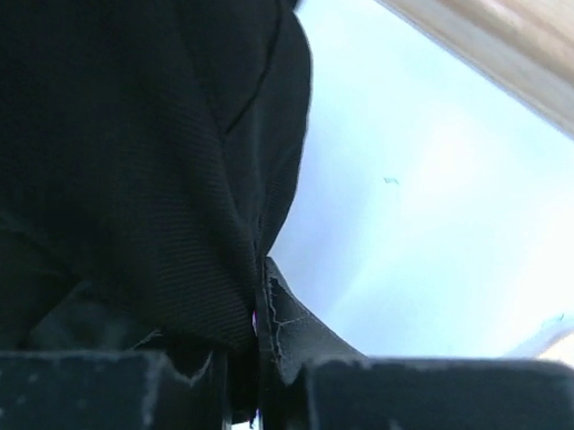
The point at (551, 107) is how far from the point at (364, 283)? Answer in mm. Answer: 168
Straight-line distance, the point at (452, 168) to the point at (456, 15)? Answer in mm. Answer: 94
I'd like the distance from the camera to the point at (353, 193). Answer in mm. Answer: 310
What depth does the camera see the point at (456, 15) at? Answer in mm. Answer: 300
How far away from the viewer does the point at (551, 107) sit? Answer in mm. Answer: 323
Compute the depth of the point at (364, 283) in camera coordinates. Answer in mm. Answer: 303
